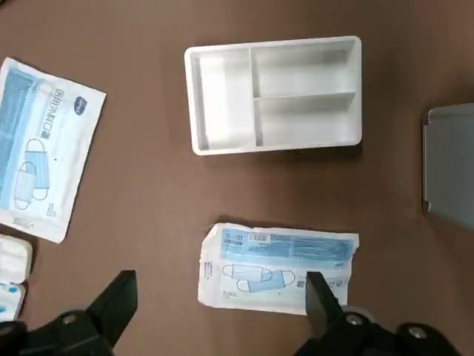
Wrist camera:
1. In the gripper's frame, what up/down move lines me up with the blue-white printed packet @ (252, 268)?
Move the gripper 12 centimeters down.
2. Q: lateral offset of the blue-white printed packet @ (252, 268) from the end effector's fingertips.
About 3 centimeters to the right.
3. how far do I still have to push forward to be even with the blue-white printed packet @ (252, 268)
28 centimeters forward.
